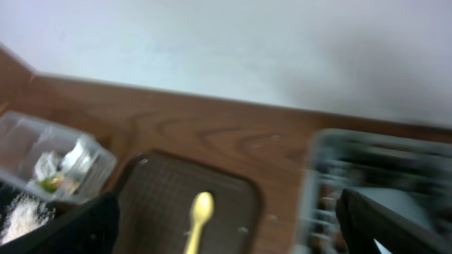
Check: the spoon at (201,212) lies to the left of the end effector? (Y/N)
Y
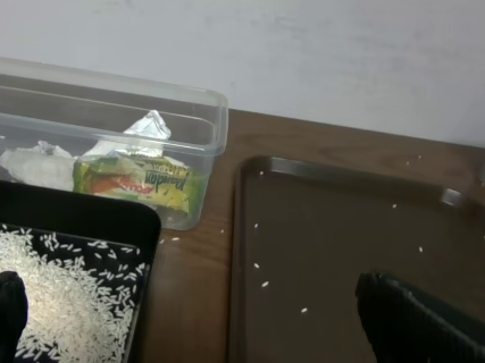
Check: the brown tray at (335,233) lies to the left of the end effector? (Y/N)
N
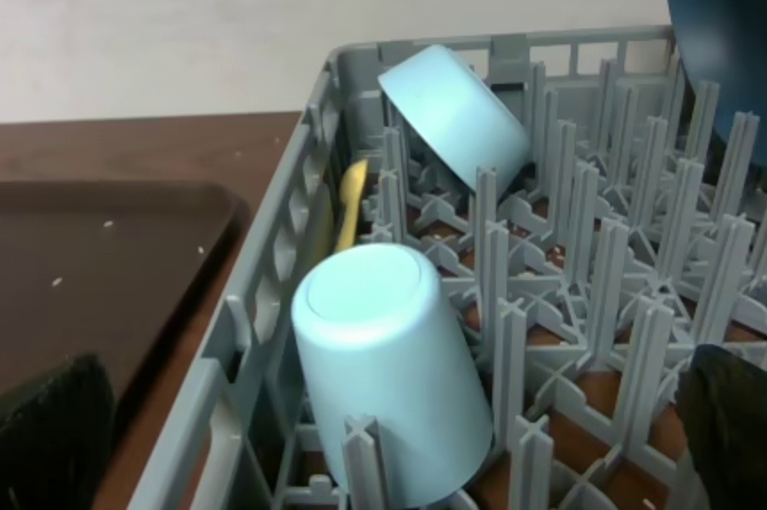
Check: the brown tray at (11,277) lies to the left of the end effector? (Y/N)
Y
